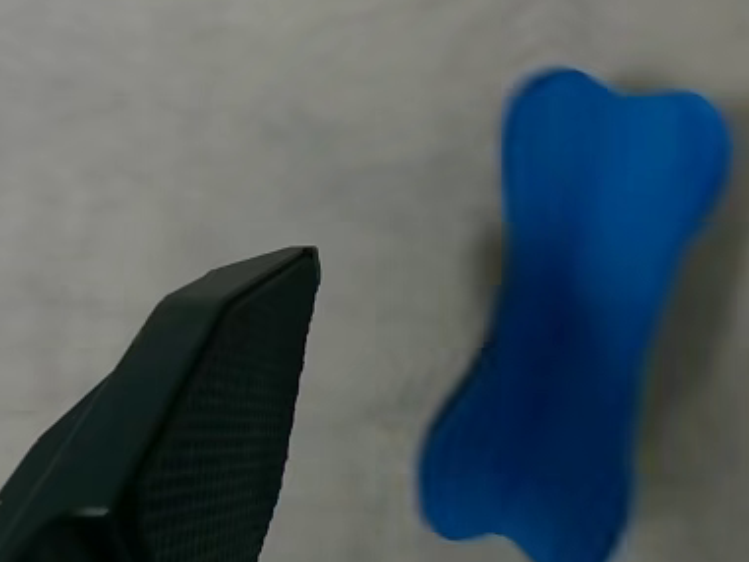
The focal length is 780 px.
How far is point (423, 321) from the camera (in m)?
0.123
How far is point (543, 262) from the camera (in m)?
0.114
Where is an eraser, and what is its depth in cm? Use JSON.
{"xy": [578, 317], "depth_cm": 11.0}
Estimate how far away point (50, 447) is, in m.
0.062
